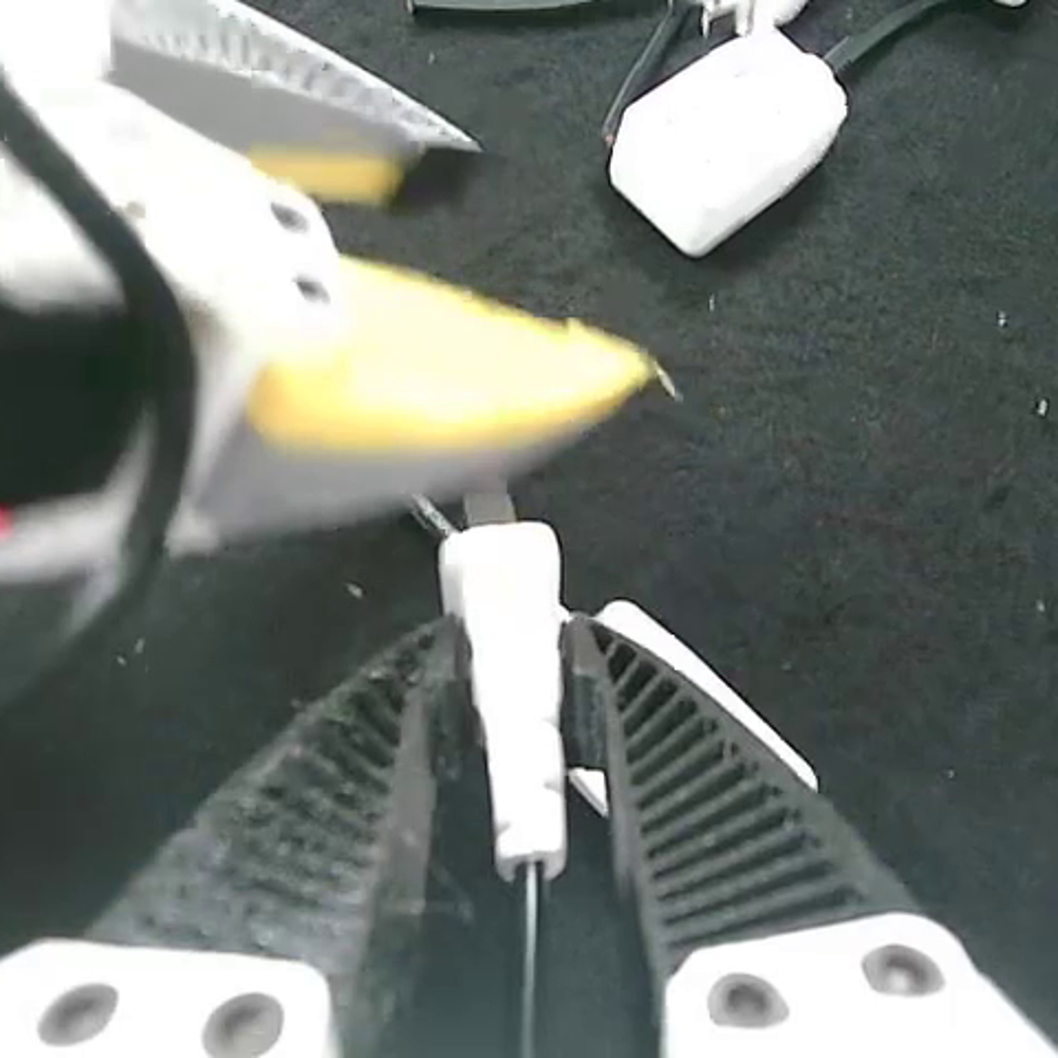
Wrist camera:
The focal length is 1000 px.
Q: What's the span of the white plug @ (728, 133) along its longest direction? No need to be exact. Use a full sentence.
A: Measured end to end, the white plug @ (728, 133) is approximately 53 mm.
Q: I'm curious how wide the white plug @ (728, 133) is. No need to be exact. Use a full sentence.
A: The white plug @ (728, 133) has a width of 34 mm.
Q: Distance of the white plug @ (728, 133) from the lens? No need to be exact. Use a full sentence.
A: Measured from the camera, the white plug @ (728, 133) is 211 mm away.
